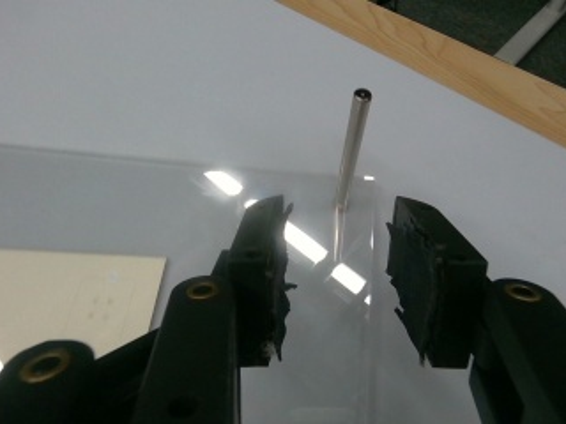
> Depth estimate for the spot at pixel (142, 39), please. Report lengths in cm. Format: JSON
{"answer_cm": 25.4}
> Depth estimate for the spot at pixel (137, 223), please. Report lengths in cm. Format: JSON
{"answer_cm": 18.2}
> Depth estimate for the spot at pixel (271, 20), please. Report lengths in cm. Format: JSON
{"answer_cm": 26.0}
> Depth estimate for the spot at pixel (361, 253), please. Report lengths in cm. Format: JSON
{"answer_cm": 16.9}
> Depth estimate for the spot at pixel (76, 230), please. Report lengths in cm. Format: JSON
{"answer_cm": 18.1}
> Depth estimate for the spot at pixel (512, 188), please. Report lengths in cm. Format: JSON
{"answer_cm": 18.4}
